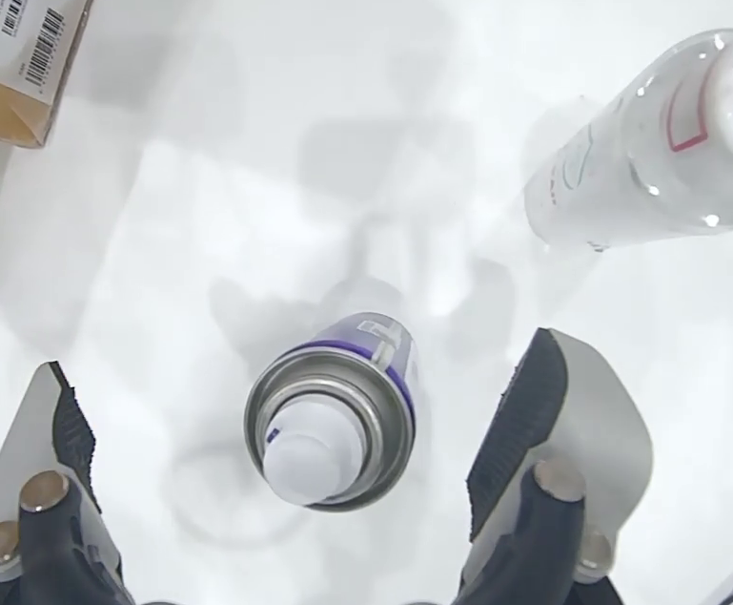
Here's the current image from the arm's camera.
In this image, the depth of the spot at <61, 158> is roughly 0.215 meters.
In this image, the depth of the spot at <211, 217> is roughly 0.208 meters.
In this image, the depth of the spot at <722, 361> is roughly 0.182 meters.
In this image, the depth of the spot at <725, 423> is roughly 0.184 meters.
